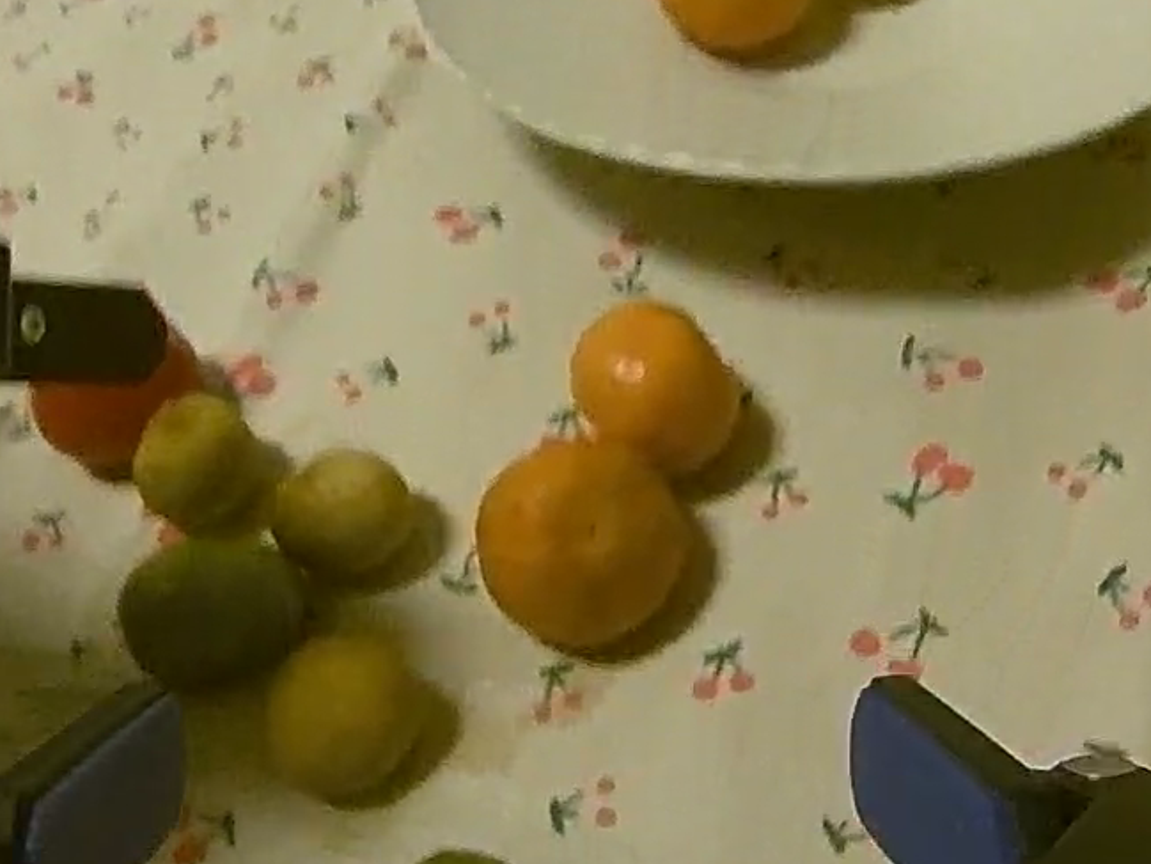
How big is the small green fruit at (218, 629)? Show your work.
True size ≈ 2.9 cm
Edge pixels: (189, 539), (237, 684)
Apparent size = √((237 - 189)² + (684 - 539)²) = 153 px
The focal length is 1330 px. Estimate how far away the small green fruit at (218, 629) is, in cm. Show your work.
Depth = focal length · true size / apparent size = 1330 · 2.9 / 153 = 25.2 cm
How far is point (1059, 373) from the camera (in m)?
0.253
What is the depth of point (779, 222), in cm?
29.6
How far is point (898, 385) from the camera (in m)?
0.260
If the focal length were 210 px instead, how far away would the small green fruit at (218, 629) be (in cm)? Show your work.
Depth = focal length · true size / apparent size = 210 · 2.9 / 153 = 4.0 cm
